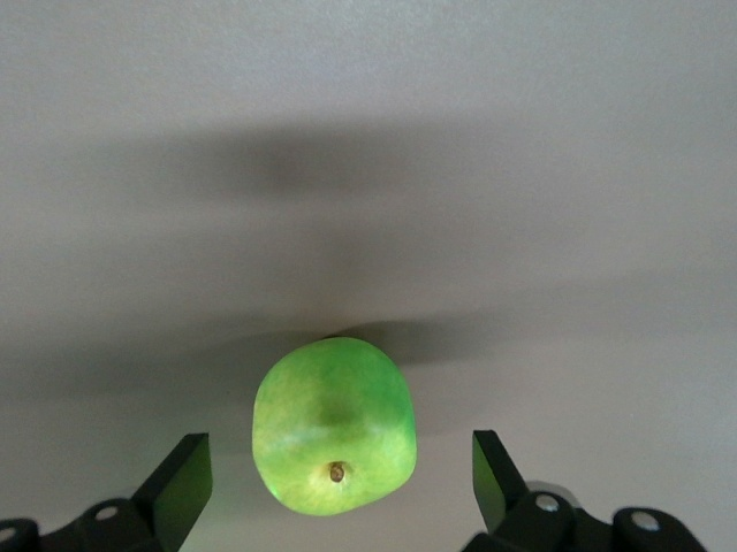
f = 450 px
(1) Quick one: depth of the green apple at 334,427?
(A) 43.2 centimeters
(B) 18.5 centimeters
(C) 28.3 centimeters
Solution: B
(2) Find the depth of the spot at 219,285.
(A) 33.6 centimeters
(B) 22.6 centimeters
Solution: B
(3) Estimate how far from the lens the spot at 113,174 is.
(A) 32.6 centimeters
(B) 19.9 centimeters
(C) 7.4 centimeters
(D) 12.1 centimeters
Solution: B
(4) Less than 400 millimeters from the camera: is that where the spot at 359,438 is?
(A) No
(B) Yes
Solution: B
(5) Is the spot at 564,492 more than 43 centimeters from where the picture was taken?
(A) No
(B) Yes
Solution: A
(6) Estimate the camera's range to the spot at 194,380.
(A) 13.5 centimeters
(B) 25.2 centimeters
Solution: B
